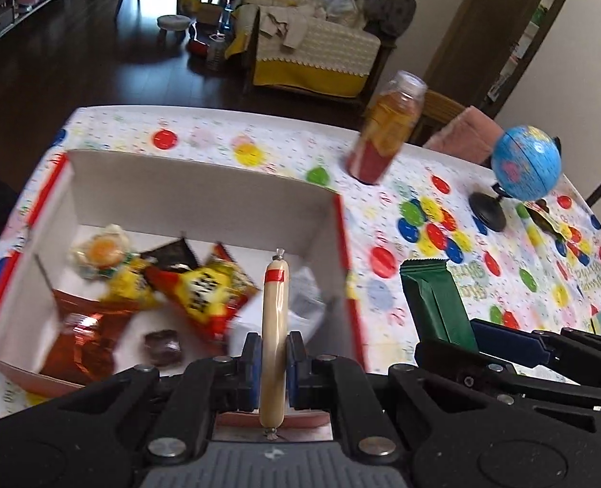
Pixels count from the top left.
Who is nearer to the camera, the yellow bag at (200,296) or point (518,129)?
the yellow bag at (200,296)
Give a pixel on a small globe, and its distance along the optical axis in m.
(520,167), 0.508 meters
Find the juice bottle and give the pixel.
(388,128)
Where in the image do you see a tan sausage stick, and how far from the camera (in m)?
(273,329), 0.148 meters
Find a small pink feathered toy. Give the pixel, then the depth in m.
This image doesn't seem to have a small pink feathered toy in it.
